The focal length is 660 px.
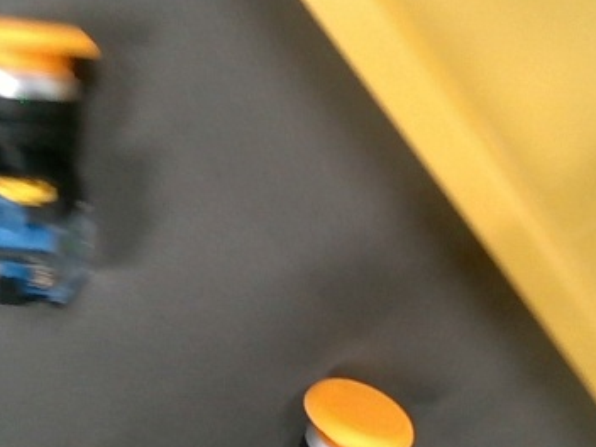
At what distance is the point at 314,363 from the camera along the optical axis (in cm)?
23.0

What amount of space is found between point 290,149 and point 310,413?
8.7 centimetres

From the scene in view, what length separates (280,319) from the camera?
0.226 meters

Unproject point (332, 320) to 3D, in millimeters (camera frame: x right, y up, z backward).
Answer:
(12, -34, -227)

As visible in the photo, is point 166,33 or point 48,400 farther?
point 48,400

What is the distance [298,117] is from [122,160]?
0.058 meters

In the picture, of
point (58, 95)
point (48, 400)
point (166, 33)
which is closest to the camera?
point (58, 95)

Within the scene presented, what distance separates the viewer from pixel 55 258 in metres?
0.188

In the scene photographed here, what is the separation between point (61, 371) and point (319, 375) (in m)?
0.090

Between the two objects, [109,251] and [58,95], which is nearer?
[58,95]

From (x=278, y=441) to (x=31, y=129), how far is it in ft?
0.448

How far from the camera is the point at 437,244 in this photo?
22.4 cm

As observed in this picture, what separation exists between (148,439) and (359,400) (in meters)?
0.079

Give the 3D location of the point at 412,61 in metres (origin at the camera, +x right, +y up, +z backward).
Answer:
(0.031, 0.044, -0.184)

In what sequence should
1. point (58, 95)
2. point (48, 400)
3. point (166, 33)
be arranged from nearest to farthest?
point (58, 95), point (166, 33), point (48, 400)

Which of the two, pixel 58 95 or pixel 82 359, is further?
pixel 82 359

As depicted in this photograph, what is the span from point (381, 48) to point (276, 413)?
0.131 meters

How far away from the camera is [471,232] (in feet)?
0.735

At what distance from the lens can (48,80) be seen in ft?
0.594

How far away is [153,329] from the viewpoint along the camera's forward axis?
223 mm

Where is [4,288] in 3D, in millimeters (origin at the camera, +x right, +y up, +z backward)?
(-85, -19, -188)

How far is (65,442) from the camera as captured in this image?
0.751 feet

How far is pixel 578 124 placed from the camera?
21.8 cm
